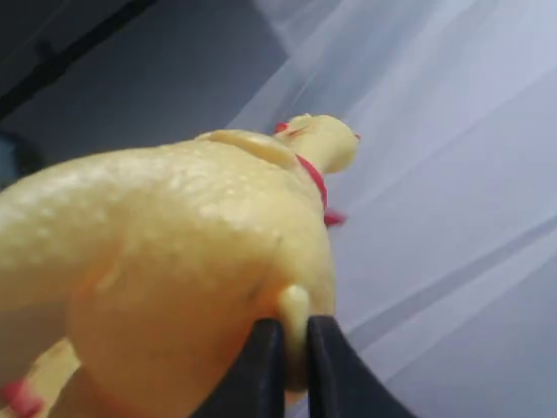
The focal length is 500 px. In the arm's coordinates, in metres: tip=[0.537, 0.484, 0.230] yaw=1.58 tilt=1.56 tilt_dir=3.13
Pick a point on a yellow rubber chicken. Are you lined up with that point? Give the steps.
Yellow rubber chicken: pixel (171, 262)
Going straight down, the gripper lands at: (296, 362)
Gap right in the image: about -0.037 m
Gap up in the image: about 0.007 m
Image right, in the arm's axes = (cos(yaw), sin(yaw)) = (cos(1.58), sin(1.58)) = (-0.009, 1.000)
Image up, in the arm's axes = (-sin(yaw), cos(yaw)) = (-1.000, -0.009)
Move = gap right * image right + gap up * image up = -0.037 * (-0.009, 1.000) + 0.007 * (-1.000, -0.009) = (-0.007, -0.037) m
Target = tip + move = (0.537, 0.484) + (-0.007, -0.037) = (0.530, 0.447) m
Distance to move = sqrt((-0.007)^2 + (-0.037)^2) = 0.038 m
Lined up (within 0.02 m)? 0.038 >= 0.02, so no
